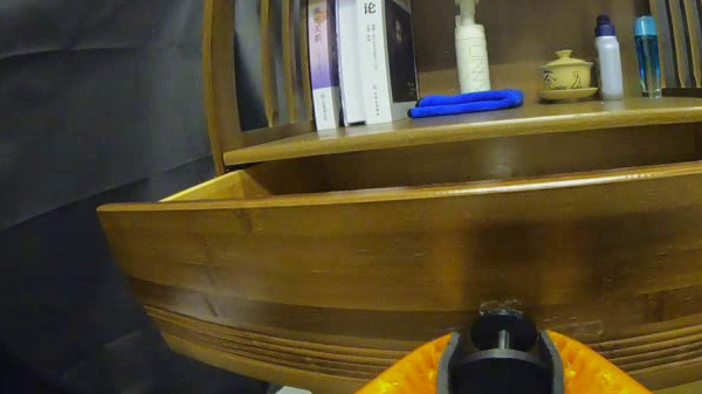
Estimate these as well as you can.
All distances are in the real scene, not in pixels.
Let me check the distance from the spot at (504, 306) to the spot at (635, 119).

0.195 metres.

Could you check which is nearer to the camera, the spot at (701, 6) or the spot at (342, 373)?

The spot at (342, 373).

distance from the spot at (667, 254) to the spot at (701, 6)?

0.415 metres.

Camera distance of the spot at (667, 254)?

0.110 metres.

